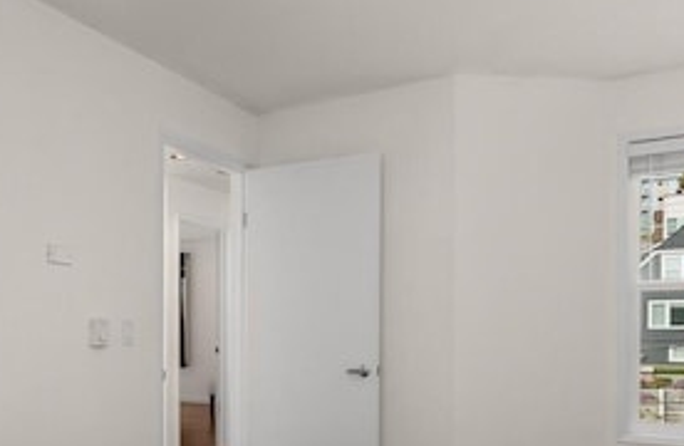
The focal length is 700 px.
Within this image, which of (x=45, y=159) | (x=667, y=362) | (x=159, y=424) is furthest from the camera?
(x=667, y=362)

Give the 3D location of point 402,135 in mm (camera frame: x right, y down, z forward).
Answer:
(291, -436, 3892)

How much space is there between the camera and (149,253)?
3193 mm

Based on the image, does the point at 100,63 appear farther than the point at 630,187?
No

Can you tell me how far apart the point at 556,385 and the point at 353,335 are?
1050 mm

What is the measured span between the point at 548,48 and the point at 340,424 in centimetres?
207

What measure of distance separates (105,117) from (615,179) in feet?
8.31

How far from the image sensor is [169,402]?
18.3 feet

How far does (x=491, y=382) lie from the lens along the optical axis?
3592mm

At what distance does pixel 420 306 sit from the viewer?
12.1 ft

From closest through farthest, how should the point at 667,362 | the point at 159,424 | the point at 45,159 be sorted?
the point at 45,159 < the point at 159,424 < the point at 667,362

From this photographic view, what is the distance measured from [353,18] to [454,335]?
1.58 meters

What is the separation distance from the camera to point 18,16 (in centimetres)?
264

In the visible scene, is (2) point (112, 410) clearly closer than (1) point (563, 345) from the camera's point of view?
Yes

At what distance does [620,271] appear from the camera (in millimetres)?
3779

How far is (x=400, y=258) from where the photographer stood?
3785mm

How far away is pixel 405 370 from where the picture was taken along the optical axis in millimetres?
3671

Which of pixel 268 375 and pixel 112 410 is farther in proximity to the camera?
pixel 268 375

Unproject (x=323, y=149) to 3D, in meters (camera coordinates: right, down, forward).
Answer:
(-0.13, -0.39, 4.08)

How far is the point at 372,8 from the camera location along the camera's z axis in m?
3.02

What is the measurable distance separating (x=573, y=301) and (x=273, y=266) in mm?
1573

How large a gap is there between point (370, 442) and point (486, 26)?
2.03 m

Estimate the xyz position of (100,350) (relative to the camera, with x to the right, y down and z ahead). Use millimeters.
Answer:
(-1041, 546, 2841)
